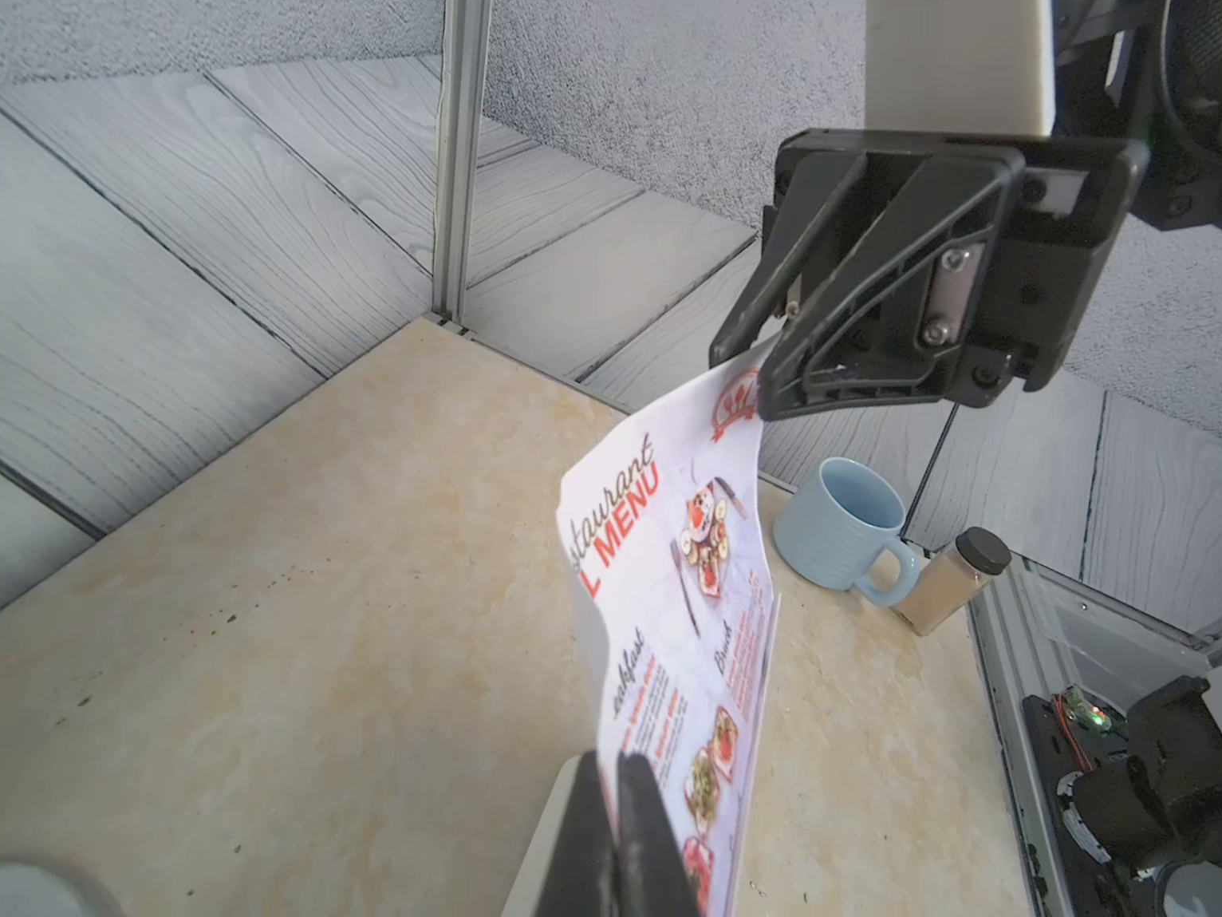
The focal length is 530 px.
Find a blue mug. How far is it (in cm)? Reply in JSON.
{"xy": [837, 526], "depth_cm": 48.6}
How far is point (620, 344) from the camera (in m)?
0.669
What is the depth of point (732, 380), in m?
0.140
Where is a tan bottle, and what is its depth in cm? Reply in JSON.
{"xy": [975, 555], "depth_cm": 46.8}
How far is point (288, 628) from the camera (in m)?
0.364
